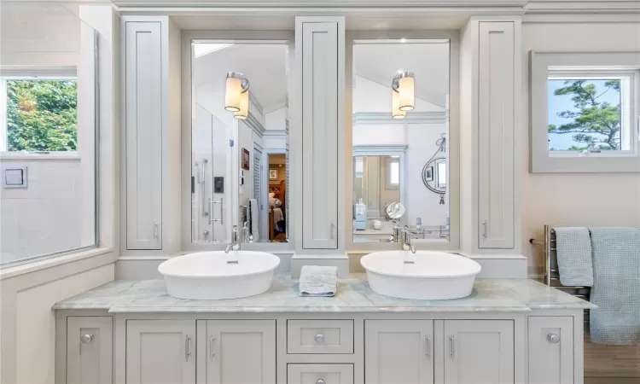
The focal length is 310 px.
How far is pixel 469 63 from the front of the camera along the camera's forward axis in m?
1.89

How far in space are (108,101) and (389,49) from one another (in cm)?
173

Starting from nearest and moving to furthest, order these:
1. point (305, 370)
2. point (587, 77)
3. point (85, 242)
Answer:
point (305, 370) < point (85, 242) < point (587, 77)

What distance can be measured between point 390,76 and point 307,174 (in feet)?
2.83

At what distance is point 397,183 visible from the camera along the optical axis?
6.81 ft

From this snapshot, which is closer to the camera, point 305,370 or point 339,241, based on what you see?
point 305,370

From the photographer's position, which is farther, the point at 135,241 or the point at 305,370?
the point at 135,241

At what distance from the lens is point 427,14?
187 cm

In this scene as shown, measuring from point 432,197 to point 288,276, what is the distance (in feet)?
3.45

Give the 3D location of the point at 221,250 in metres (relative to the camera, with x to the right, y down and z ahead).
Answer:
(-0.64, 0.38, 2.04)

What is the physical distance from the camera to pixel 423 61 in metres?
2.05

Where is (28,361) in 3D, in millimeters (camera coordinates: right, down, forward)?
(-1256, 730, 1355)

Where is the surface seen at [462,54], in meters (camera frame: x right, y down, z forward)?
(0.91, -0.89, 2.02)

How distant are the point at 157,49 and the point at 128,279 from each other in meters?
1.37

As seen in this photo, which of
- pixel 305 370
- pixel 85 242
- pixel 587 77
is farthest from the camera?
pixel 587 77

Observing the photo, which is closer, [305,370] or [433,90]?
[305,370]

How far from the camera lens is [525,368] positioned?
4.87 feet

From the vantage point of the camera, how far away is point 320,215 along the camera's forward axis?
1.84 metres

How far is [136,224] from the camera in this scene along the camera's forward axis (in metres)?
1.86

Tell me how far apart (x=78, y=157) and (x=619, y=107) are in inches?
136

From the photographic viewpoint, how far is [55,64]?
5.83 ft

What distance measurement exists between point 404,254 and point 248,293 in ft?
3.00

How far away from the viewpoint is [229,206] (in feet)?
6.69
